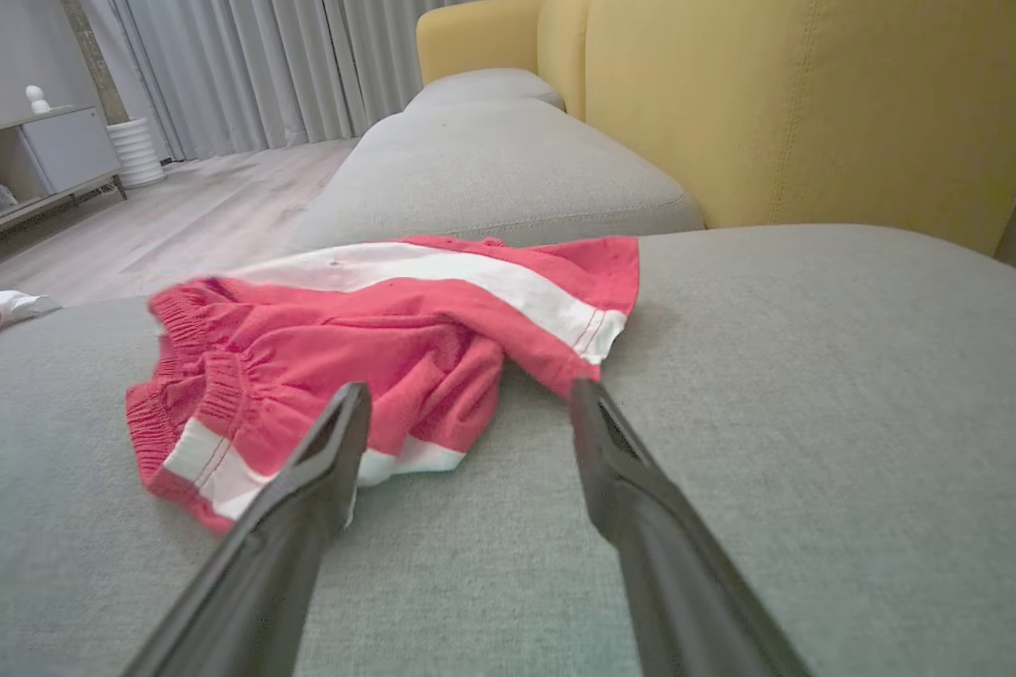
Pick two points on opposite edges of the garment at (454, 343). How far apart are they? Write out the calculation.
True size ≈ 27.0 cm
Opposite edges: (129, 425), (635, 298)
Size in the image = √((635 − 129)² + (425 − 298)²) = 522 px
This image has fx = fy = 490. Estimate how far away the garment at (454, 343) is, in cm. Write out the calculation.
Distance from the camera = focal length × true size ÷ size in the image = 490 × 27.0 ÷ 522 = 25.3 cm
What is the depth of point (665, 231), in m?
0.636
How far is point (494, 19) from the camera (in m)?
2.423
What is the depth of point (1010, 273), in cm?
33.2
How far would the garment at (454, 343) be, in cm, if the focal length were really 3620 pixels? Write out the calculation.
Distance from the camera = focal length × true size ÷ size in the image = 3620 × 27.0 ÷ 522 = 187.2 cm
